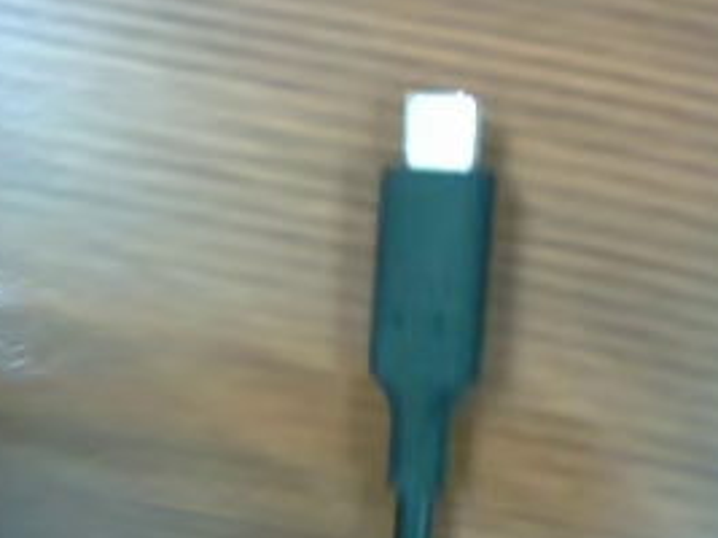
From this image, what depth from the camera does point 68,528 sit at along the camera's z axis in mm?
99

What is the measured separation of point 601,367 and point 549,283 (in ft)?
0.037

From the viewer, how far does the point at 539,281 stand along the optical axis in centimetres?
9.8

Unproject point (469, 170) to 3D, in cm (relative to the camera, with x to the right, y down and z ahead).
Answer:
(1.2, -1.0, 9.2)

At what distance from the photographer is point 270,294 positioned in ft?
0.321

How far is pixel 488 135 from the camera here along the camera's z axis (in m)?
0.097

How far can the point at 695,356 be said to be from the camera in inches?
3.85

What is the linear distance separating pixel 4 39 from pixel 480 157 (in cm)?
5.3

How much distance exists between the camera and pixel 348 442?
0.322ft

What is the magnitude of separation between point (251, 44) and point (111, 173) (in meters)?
0.021

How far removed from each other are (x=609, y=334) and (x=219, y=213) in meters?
0.046

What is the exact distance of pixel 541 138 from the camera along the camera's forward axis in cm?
9.7

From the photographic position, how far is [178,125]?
0.097 m

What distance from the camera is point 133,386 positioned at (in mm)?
98

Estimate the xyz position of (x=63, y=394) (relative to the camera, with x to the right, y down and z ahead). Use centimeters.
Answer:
(-3.3, 1.4, 9.8)

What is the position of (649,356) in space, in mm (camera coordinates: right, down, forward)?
(33, 10, 98)

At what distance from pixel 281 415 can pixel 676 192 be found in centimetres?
5.1
